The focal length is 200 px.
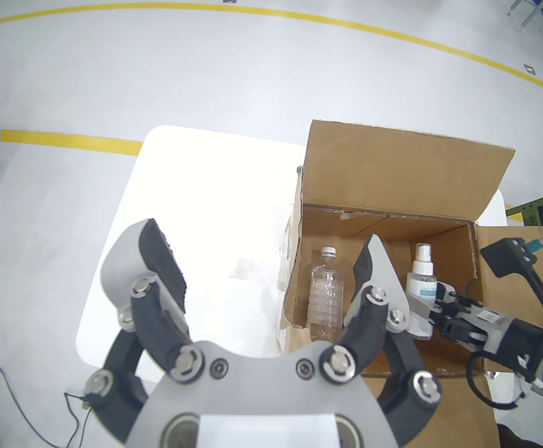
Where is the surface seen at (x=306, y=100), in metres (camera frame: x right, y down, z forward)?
(0.270, -0.828, 1.314)

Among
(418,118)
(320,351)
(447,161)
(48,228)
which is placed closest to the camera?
(320,351)

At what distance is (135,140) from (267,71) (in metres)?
0.998

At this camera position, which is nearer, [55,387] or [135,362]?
[135,362]

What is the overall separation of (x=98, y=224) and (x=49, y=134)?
78.9 cm

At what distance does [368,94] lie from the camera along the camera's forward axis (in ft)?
4.401

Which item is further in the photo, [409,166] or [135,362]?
[409,166]

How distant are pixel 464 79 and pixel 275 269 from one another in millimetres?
2231

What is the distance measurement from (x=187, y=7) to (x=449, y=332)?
8.208ft

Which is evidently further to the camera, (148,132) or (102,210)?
(148,132)

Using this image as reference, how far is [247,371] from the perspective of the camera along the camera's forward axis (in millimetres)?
58

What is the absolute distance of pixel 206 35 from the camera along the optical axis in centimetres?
144.8

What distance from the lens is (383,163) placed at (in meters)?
0.277

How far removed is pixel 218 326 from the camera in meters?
0.417

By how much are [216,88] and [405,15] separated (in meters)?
1.871

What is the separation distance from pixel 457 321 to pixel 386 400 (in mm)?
255

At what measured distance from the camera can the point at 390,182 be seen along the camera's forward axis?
0.291 m

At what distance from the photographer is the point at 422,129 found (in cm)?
128.4

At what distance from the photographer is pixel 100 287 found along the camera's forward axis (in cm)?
43.0

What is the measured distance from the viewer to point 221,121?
1255mm

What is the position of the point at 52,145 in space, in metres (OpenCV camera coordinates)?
(-1.358, -0.515, 1.190)

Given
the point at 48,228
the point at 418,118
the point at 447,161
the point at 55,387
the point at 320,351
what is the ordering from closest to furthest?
the point at 320,351 < the point at 447,161 < the point at 55,387 < the point at 48,228 < the point at 418,118

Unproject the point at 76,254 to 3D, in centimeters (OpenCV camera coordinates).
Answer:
(-101.2, 15.5, 103.0)
